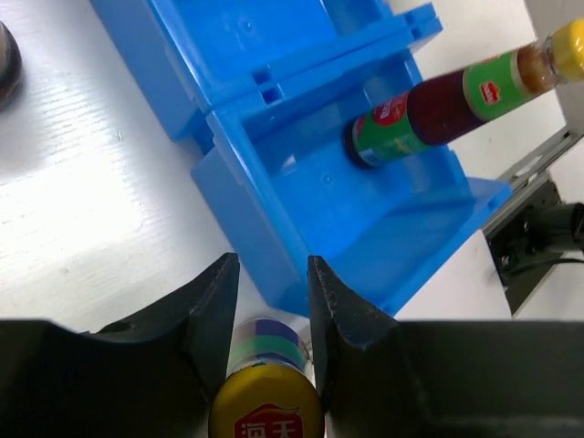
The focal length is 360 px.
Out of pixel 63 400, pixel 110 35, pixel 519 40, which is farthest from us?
pixel 519 40

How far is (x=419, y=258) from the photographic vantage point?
0.247 metres

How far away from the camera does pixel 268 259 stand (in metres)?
0.234

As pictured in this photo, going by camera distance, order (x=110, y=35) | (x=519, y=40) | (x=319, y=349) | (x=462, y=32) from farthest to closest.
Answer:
(x=519, y=40)
(x=462, y=32)
(x=110, y=35)
(x=319, y=349)

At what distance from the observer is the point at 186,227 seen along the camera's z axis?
272 millimetres

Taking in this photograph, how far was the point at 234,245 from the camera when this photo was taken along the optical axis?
0.913 ft

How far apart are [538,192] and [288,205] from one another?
419 mm

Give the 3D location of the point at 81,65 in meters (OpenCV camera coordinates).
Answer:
(-0.142, -0.110, 0.248)

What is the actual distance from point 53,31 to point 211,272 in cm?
23.3

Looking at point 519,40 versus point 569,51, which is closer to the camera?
point 569,51

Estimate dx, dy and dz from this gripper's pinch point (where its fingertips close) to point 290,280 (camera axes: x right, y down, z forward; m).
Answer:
(0.009, 0.018, 0.066)

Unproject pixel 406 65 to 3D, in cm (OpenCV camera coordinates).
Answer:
(11.2, -14.5, 32.8)

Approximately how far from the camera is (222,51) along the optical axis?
299 mm

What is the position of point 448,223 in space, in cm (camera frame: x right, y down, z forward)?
(12.6, 0.1, 27.5)

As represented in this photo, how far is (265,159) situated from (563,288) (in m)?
0.510

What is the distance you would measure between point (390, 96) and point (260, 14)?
14.5 centimetres

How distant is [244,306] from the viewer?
284mm

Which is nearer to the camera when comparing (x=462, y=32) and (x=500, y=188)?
(x=500, y=188)

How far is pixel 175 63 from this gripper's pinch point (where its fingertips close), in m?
0.111

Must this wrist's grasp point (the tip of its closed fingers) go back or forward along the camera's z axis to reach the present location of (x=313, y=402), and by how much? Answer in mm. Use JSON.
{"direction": "back", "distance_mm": 61}

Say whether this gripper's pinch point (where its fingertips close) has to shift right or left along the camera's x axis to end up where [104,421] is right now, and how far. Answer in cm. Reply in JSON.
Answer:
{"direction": "left", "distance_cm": 2.1}

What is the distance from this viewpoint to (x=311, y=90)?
20.5cm

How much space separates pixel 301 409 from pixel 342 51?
19.8 centimetres

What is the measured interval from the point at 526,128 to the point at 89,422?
63.8cm

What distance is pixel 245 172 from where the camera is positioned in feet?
0.602

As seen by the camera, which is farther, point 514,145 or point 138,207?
point 514,145

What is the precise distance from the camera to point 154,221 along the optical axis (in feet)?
0.856
